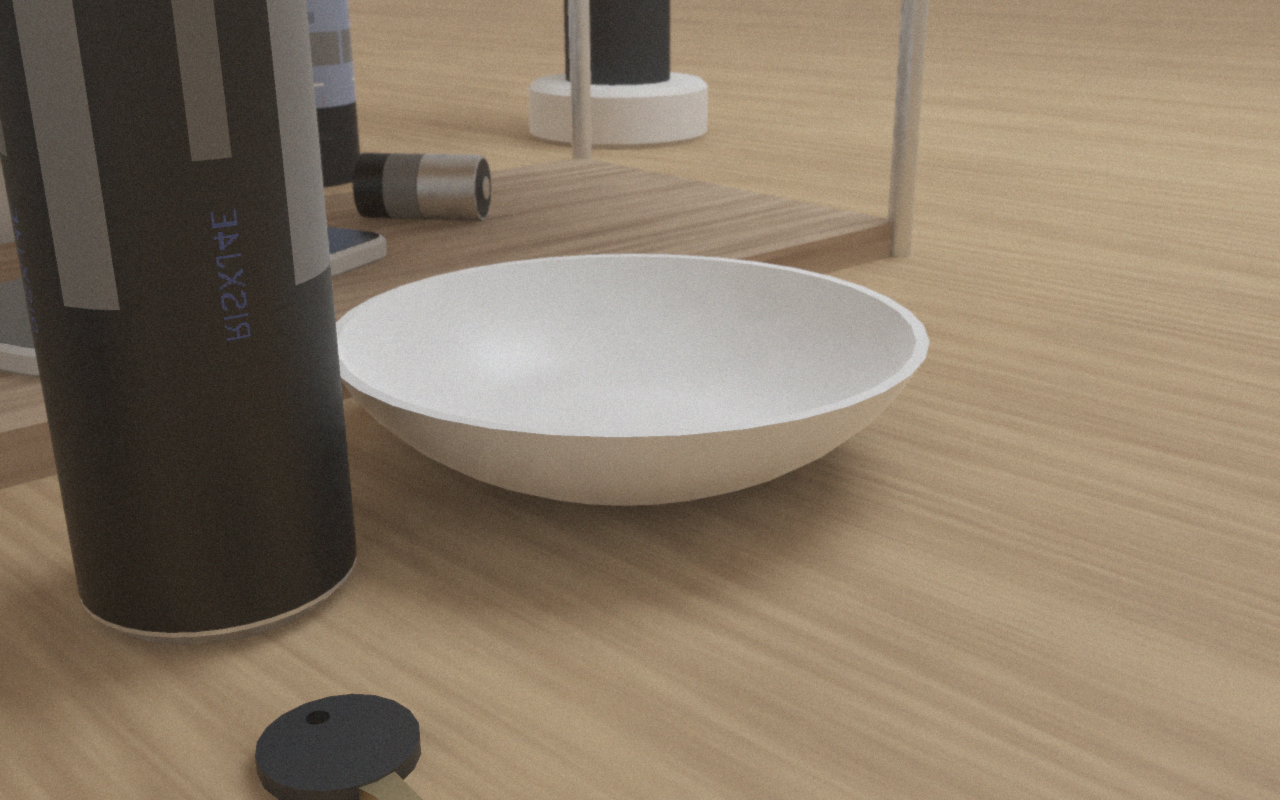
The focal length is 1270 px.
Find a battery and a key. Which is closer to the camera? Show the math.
Battery: at (422, 186), depth ≈ 49.7 cm
Key: at (340, 750), depth ≈ 20.0 cm
Comparison: 20.0 < 49.7
Answer: key
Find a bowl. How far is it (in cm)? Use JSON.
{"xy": [628, 372], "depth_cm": 36.1}
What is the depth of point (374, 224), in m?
0.505
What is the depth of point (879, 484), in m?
0.302
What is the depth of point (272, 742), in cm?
20.2
